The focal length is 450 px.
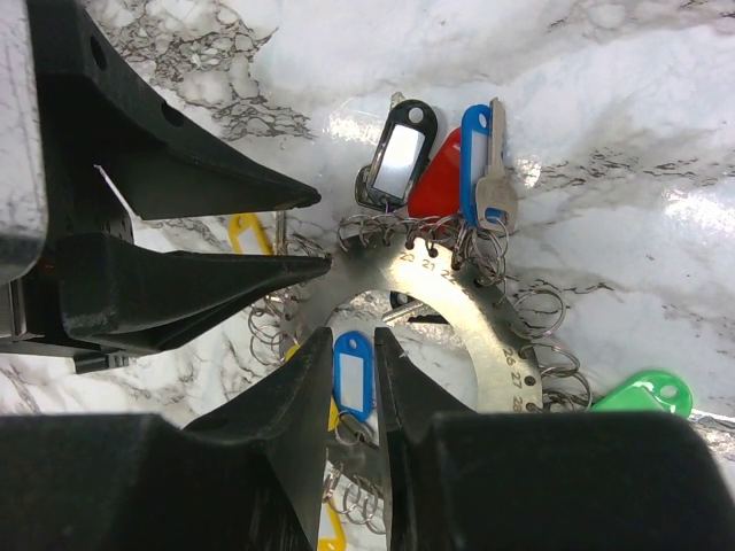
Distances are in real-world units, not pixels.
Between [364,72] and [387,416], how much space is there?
175 mm

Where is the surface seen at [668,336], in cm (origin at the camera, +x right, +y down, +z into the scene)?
(11.1, 2.2, 16.6)

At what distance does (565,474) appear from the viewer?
0.031m

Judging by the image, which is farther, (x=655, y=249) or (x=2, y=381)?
(x=2, y=381)

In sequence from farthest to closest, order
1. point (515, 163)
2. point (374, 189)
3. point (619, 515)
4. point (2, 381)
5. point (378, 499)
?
point (2, 381), point (378, 499), point (374, 189), point (515, 163), point (619, 515)

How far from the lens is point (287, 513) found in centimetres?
6.4

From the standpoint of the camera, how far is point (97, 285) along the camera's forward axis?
0.311 feet

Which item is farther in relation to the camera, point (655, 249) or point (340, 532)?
point (340, 532)

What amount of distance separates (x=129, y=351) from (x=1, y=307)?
6.2cm

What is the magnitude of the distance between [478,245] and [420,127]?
0.056 m

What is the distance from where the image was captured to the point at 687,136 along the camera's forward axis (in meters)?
0.155

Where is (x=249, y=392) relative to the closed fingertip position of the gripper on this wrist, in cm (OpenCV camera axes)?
(-1.9, 0.4, -5.7)

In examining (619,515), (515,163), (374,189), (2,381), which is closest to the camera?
(619,515)

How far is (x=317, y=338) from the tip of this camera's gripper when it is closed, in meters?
0.020

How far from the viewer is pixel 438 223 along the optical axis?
0.194m

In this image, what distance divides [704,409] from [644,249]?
6.3cm

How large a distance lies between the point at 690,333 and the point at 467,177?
100mm

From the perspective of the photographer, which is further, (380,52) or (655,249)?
(380,52)

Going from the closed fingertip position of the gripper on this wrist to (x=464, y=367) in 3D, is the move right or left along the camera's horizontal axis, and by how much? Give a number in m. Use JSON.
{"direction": "right", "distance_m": 0.049}

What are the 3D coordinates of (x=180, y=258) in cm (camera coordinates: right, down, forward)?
(-5.5, -0.5, 12.9)

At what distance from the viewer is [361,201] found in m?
0.215

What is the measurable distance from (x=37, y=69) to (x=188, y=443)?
0.342ft

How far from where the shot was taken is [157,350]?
168mm

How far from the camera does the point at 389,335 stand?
0.134 m

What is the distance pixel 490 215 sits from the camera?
176 mm

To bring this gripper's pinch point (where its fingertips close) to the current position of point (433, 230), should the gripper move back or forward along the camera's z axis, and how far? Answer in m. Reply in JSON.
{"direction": "forward", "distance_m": 0.047}

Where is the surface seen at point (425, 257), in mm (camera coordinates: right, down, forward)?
(24, -9, 197)
